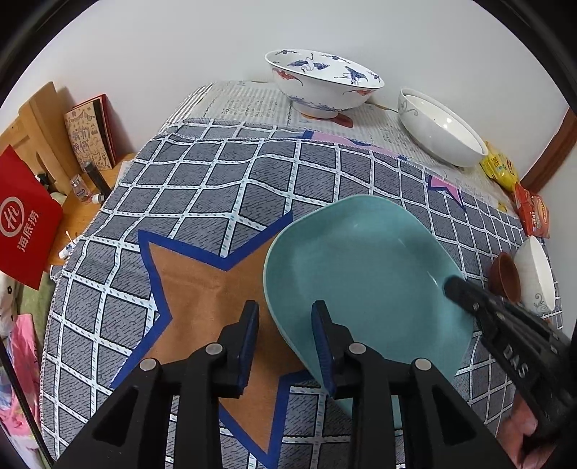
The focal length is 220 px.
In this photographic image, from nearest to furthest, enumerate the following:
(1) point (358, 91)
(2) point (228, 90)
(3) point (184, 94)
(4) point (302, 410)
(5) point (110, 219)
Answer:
(4) point (302, 410) → (5) point (110, 219) → (1) point (358, 91) → (2) point (228, 90) → (3) point (184, 94)

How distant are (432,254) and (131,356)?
0.238m

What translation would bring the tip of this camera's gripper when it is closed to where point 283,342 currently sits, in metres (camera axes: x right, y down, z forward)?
(-0.001, 0.027, 0.010)

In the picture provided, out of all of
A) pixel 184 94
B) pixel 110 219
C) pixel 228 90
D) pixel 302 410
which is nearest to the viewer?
pixel 302 410

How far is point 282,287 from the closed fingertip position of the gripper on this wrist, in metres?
0.013

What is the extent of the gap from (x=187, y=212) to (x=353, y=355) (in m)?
0.156

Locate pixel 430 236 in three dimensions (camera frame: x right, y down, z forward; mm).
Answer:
(115, -12, 147)

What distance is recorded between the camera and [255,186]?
180 millimetres

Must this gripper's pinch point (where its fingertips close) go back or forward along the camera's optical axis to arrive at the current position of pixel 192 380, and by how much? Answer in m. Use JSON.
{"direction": "back", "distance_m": 0.072}

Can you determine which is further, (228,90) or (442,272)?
(228,90)

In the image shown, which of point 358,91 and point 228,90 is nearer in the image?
point 358,91

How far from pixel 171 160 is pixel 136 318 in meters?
0.173

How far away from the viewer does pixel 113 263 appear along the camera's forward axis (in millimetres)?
134

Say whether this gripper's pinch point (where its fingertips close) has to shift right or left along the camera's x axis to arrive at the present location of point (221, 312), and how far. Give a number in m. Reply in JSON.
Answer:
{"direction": "left", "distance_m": 0.041}

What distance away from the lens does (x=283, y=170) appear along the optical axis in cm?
19.8

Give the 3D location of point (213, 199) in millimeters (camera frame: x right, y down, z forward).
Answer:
(-60, -43, 176)

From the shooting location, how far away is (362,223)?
162 millimetres

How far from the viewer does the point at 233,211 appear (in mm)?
163

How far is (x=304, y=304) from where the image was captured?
13.1 centimetres

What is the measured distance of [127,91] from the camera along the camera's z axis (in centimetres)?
31.8

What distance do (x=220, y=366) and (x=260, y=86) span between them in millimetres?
431

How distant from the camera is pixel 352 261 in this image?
151mm

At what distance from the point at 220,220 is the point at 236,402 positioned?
0.426 feet

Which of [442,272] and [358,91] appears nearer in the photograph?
[442,272]

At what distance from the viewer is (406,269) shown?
152mm

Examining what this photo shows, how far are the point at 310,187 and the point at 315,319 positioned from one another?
0.431 feet

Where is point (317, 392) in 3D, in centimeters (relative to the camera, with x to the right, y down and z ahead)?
(2.3, 9.8, 13.1)
